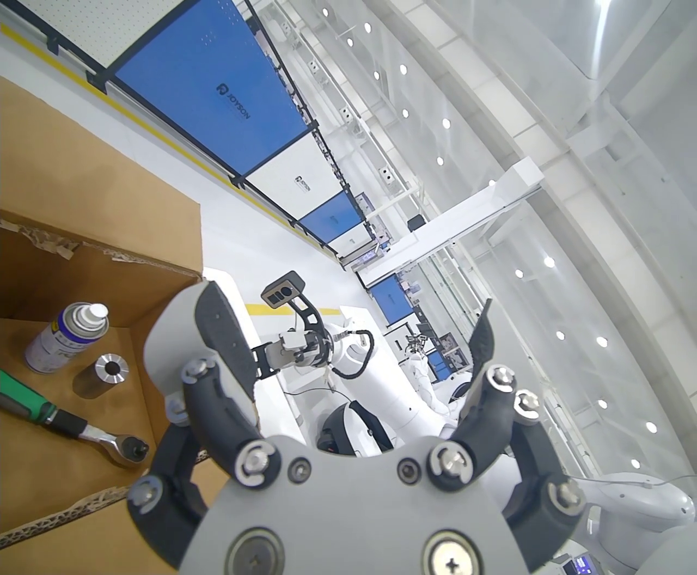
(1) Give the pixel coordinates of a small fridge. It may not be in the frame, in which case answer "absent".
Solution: absent
(2) So which is further, the surface at (x=328, y=411) or the surface at (x=301, y=181)?
Solution: Of the surface at (x=328, y=411) and the surface at (x=301, y=181), the camera is farther from the surface at (x=301, y=181).
